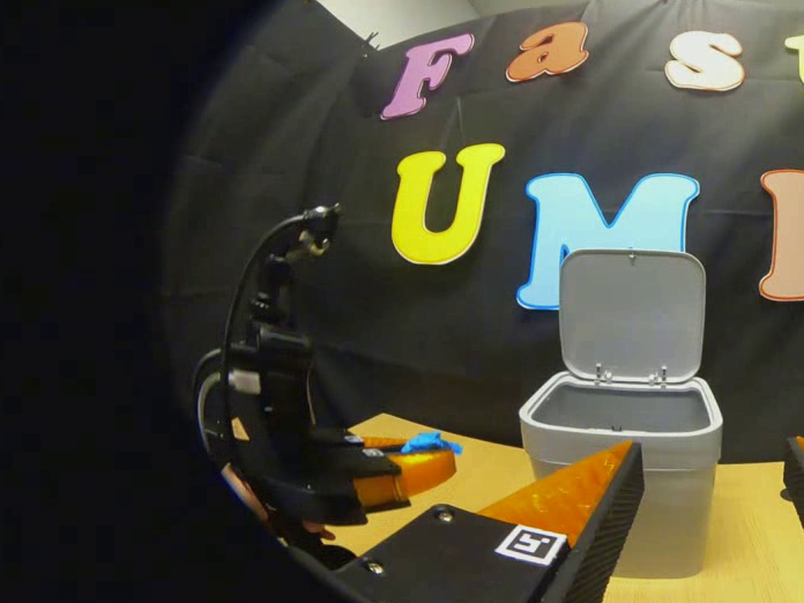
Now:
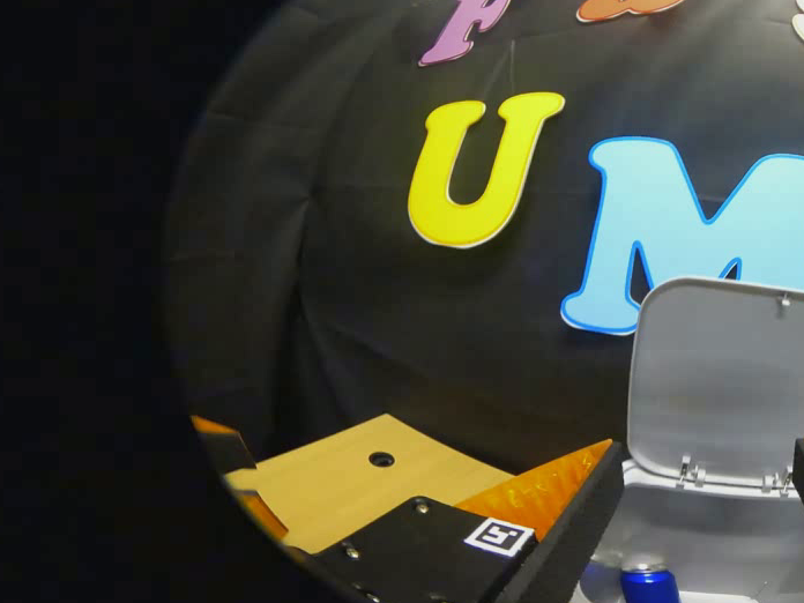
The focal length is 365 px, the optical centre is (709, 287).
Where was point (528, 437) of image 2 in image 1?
[502, 404]
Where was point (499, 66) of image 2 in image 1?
[451, 120]
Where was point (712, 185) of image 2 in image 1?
[610, 201]
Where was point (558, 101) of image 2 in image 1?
[500, 150]
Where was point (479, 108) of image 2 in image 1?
[440, 157]
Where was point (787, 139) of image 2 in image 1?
[661, 161]
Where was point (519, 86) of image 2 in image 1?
[469, 138]
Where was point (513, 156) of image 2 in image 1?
[472, 194]
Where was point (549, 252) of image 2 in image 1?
[503, 259]
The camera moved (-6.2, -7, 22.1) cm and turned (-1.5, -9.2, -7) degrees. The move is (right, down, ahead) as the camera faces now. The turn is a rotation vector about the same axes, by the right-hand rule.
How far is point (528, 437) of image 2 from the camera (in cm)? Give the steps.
Match in image 1: (502, 404)
Lens distortion: too large to triangulate
Estimated depth ≈ 49.0 cm
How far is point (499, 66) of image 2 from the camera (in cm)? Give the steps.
Match in image 1: (451, 120)
Lens distortion: too large to triangulate
Estimated depth ≈ 47.4 cm
